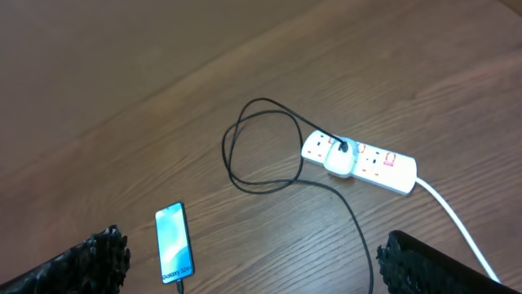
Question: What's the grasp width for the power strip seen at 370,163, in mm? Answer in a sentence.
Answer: I'd put it at 67 millimeters.

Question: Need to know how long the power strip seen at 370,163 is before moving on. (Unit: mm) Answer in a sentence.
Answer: I'd put the power strip seen at 370,163 at 207 millimeters.

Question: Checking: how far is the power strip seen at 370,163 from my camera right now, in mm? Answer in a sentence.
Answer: The depth is 479 millimeters.

